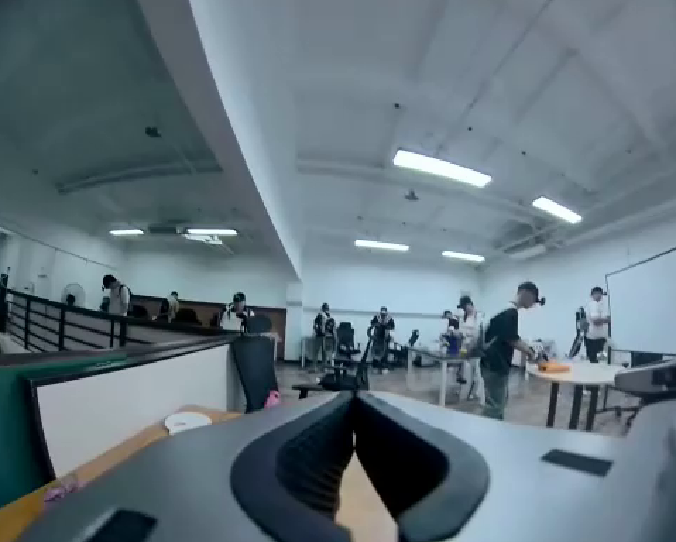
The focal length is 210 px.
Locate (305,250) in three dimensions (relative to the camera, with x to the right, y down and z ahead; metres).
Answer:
(-0.901, -0.572, 5.890)

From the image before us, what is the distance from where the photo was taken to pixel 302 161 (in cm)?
337.3

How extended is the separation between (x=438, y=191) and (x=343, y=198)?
1.90 metres

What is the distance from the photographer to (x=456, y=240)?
17.985ft

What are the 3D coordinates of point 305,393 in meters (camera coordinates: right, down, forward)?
(-0.277, 0.987, 1.558)

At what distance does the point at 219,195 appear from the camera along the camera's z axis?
4275 mm

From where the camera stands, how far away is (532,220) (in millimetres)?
3834

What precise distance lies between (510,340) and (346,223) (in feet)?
15.11

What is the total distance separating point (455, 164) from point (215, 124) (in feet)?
7.86

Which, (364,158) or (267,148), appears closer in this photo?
(267,148)

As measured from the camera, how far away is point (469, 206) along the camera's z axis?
13.390 feet

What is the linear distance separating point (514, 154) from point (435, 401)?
166.87 inches

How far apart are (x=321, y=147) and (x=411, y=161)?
1.60 metres

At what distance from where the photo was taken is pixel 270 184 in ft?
6.82

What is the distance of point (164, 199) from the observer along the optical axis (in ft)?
13.93

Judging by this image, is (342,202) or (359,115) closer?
(359,115)

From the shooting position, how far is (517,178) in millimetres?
3036

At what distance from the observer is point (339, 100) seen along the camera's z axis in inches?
92.57

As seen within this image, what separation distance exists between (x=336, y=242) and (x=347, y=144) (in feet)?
9.99

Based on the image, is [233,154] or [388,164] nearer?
[233,154]

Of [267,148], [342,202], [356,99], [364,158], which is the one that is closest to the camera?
[267,148]

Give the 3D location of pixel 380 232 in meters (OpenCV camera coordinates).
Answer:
(1.112, -1.042, 5.540)

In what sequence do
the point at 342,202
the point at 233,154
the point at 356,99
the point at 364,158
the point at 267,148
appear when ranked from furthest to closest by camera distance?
1. the point at 342,202
2. the point at 364,158
3. the point at 356,99
4. the point at 267,148
5. the point at 233,154
